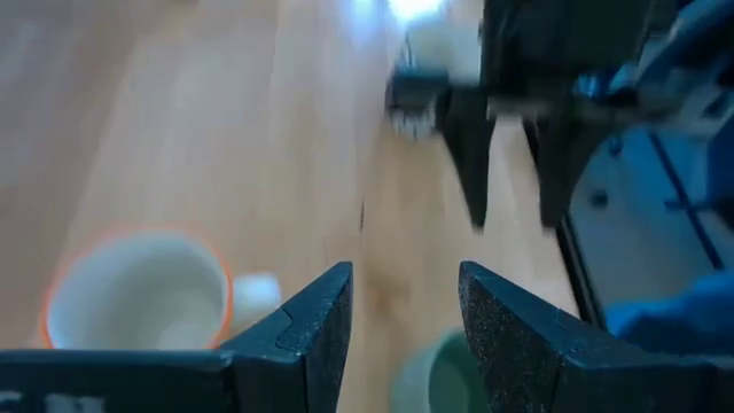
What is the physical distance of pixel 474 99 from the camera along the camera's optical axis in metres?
0.221

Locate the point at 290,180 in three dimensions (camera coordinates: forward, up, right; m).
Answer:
(0.362, 0.029, -0.077)

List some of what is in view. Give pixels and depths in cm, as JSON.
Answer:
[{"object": "cream-white mug", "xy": [135, 291], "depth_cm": 24.2}]

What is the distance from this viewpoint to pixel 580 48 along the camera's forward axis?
0.591 ft

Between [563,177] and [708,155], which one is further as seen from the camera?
[708,155]

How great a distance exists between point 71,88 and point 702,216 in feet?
7.734

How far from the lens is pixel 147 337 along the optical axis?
0.266 metres

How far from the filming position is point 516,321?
0.072 meters

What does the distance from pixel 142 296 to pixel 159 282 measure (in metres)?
0.014

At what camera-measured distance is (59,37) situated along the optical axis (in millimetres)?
363

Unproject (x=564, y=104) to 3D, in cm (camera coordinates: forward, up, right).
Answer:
(23.8, 6.8, 12.6)

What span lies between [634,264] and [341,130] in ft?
5.530

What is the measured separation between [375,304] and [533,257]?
191 millimetres

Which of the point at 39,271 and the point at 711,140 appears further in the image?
the point at 711,140

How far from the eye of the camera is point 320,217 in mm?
352

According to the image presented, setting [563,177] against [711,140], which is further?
[711,140]

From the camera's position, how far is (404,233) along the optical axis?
37.0cm

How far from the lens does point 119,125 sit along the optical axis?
339mm
